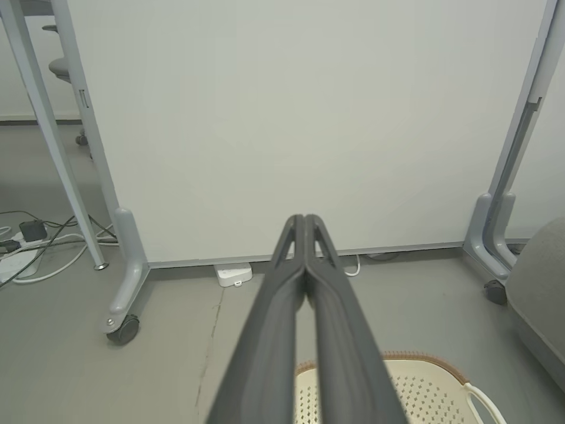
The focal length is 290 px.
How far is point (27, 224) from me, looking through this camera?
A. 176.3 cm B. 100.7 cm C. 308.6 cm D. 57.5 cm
B. 100.7 cm
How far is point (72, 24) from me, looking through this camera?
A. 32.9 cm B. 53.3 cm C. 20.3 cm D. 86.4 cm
B. 53.3 cm
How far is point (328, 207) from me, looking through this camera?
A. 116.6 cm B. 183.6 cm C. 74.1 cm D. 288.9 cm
C. 74.1 cm
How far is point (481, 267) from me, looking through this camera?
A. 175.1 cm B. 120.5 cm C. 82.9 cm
C. 82.9 cm
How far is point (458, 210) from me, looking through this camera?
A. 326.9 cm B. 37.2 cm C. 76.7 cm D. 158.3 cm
C. 76.7 cm
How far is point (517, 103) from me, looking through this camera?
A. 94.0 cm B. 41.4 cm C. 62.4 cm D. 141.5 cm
C. 62.4 cm
